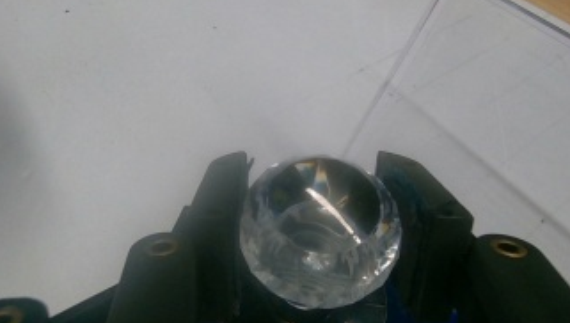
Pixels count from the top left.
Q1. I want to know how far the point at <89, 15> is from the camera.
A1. 24.7 centimeters.

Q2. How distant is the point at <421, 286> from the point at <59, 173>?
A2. 16.4 centimeters.

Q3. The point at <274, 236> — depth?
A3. 8.2 centimeters.

